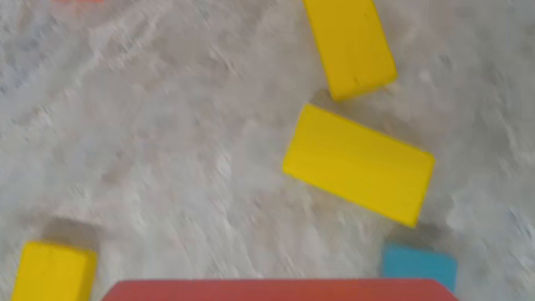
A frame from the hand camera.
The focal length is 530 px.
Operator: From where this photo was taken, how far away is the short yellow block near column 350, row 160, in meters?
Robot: Close to 0.234 m.
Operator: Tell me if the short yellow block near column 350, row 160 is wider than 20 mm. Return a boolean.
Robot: true
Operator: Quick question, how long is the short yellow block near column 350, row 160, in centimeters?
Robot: I'd guess 6.2 cm.
